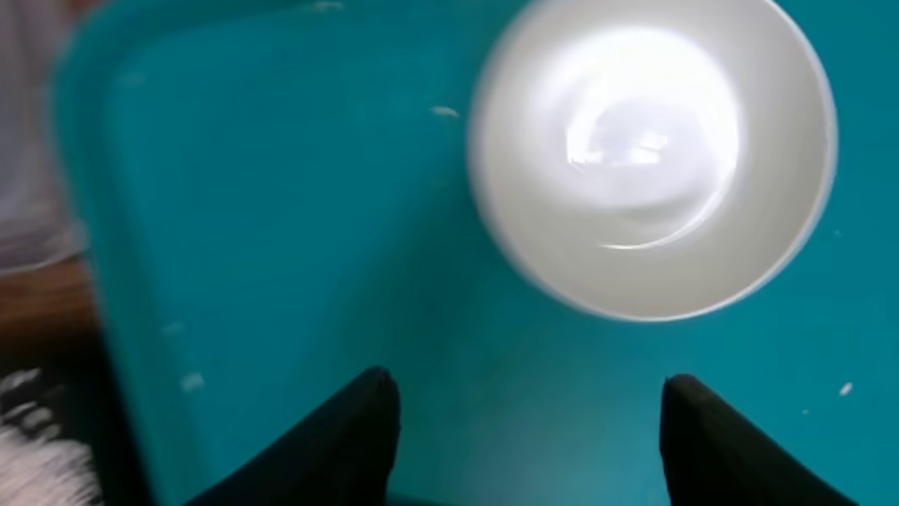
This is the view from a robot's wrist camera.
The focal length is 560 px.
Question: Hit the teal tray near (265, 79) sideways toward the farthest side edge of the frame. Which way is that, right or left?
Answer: right

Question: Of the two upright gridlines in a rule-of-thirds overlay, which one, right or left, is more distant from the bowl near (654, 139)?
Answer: left

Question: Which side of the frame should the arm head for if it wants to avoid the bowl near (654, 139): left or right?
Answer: left

